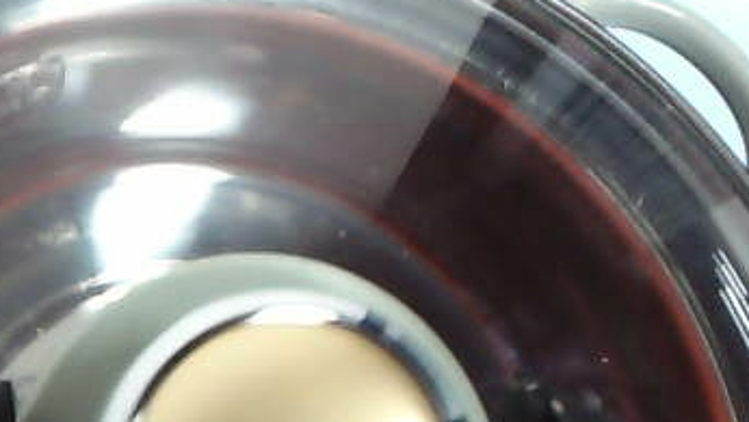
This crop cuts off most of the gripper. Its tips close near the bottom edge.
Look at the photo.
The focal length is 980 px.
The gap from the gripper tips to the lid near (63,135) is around 11 cm.
